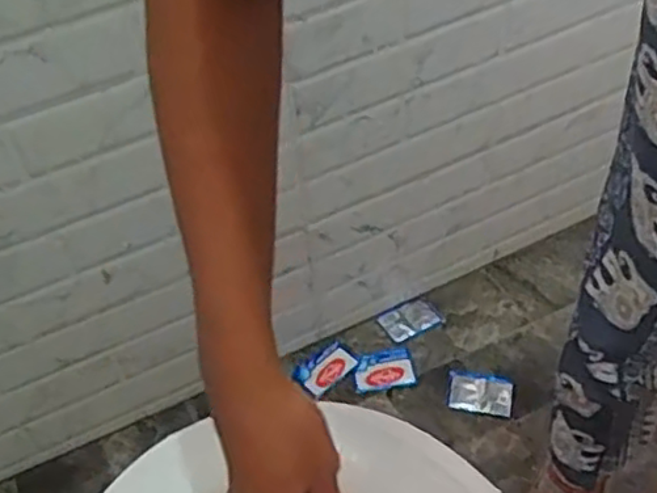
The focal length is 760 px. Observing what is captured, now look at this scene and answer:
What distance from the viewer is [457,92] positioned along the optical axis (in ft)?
3.243

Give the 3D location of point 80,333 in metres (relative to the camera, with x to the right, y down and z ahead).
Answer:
(-0.311, 0.109, 0.941)

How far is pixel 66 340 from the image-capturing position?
940 millimetres

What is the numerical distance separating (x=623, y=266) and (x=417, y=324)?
0.571 metres

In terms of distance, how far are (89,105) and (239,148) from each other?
424 millimetres

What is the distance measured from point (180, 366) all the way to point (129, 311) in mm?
141

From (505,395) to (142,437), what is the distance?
0.529 meters

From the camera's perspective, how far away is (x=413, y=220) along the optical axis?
1.110 metres

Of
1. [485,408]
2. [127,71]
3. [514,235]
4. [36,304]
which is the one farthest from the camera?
[514,235]

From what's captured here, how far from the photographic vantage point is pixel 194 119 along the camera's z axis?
36.6 centimetres

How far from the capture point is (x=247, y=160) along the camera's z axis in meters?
0.379

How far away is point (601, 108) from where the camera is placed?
3.654 feet

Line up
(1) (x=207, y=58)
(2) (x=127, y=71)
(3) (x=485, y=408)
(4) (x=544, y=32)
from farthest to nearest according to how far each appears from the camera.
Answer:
(3) (x=485, y=408) → (4) (x=544, y=32) → (2) (x=127, y=71) → (1) (x=207, y=58)

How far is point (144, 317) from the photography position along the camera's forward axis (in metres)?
0.969

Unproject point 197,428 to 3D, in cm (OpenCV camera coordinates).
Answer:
(-11.2, 15.6, 64.8)

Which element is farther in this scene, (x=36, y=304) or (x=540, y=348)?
(x=540, y=348)

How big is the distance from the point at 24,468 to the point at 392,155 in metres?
0.663

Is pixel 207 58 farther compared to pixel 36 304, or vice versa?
pixel 36 304

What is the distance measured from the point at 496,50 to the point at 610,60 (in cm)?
20.5

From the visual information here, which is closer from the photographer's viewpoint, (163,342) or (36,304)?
(36,304)

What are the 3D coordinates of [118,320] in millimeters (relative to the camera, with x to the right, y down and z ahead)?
(-265, 94, 952)

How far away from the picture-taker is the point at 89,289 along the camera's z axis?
89.2 centimetres

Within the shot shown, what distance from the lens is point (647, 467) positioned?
105.8cm
